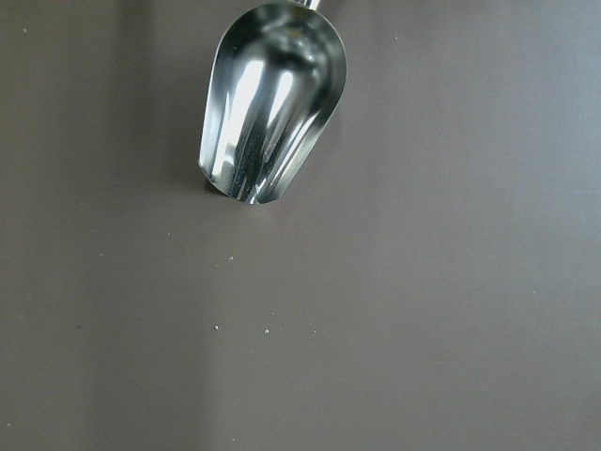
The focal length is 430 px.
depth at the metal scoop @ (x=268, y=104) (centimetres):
32.9
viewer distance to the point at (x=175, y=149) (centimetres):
34.7
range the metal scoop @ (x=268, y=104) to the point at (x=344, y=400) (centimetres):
23.8
